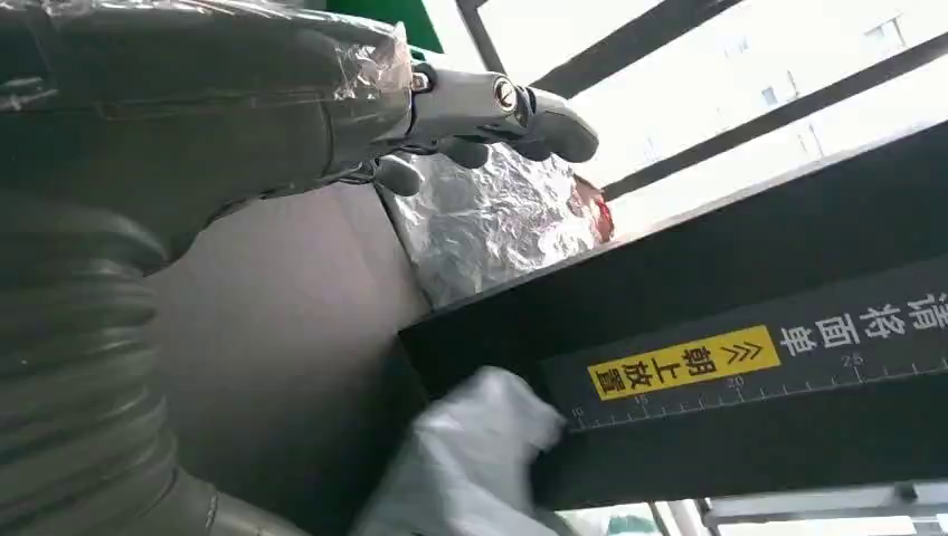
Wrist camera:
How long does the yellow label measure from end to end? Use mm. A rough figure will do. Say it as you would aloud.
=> eighty-five millimetres
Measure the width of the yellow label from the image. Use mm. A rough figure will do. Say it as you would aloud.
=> twenty millimetres
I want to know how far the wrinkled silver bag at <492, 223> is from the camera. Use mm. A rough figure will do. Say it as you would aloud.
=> three hundred eighty-four millimetres
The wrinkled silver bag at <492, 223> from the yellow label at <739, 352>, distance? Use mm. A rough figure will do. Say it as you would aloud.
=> two hundred ten millimetres
